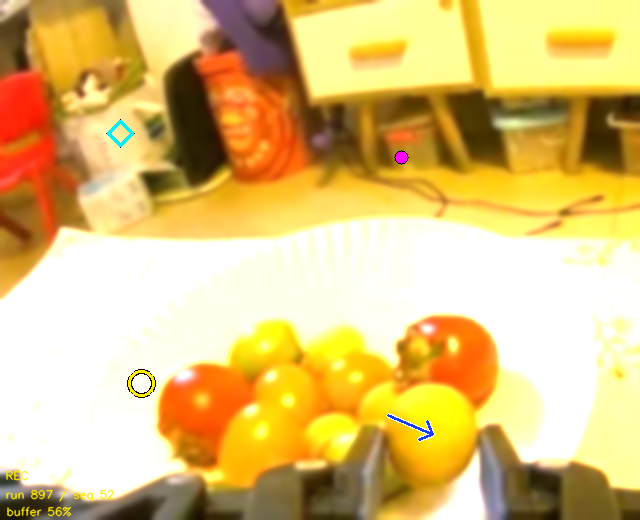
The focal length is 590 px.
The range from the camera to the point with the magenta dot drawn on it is 128 centimeters.
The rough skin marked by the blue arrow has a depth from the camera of 13 centimeters.
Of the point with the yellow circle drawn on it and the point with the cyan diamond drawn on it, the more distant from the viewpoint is the point with the cyan diamond drawn on it.
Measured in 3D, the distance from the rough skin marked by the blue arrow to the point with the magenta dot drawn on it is 119 centimeters.
